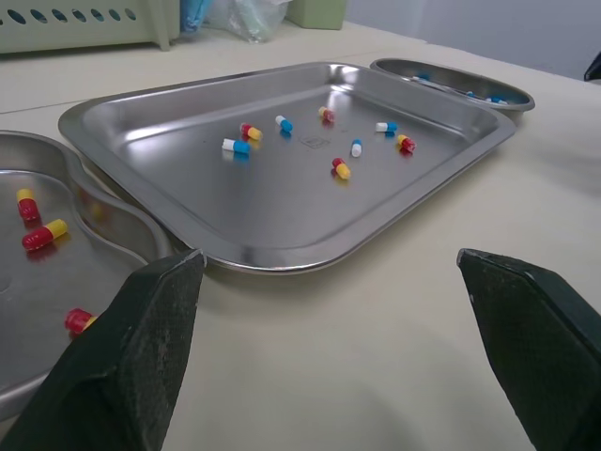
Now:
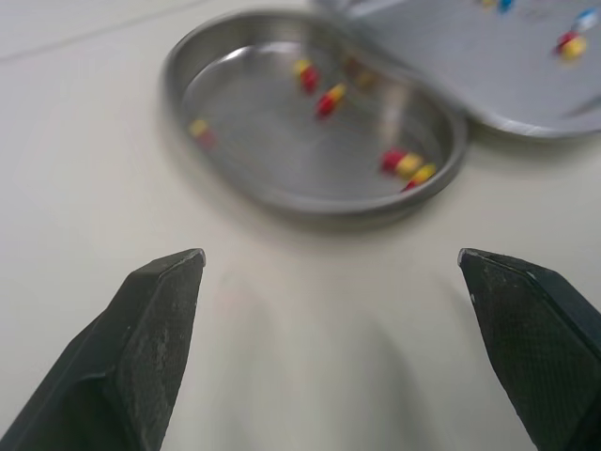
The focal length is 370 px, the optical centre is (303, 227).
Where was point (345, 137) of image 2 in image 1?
[45, 286]
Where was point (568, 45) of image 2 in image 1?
[338, 169]
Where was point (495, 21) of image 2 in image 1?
[277, 147]
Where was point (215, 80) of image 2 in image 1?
out of view
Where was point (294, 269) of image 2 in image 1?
out of view
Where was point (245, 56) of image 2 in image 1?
out of view
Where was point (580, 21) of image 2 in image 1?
[353, 148]
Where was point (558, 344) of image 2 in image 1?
on the gripper
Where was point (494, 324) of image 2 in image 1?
on the gripper
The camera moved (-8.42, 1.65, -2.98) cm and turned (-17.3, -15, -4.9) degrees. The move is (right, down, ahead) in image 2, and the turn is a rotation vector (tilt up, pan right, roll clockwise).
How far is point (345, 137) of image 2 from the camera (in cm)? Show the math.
Match in image 1: (45, 286)
Lens distortion: small
With the camera's turn undone = (45, 286) rotated by (17.3, 15, 4.9) degrees = (169, 157)
Shift in x = 169 − 345 = -176 px
Pixels from centre = 169 − 303 = -134 px
Depth = (focal length × move right − pixels from centre × move ahead) / shift = (370 × (-8.42) − (-134) × (-2.98)) / (-176) = (-3115.4 − 399.32) / (-176) = -3514.72 / (-176) = 20.0 cm
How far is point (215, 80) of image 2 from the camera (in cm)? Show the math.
Match in image 1: out of view, so can't triangulate
Estimated depth ≈ 22.5 cm
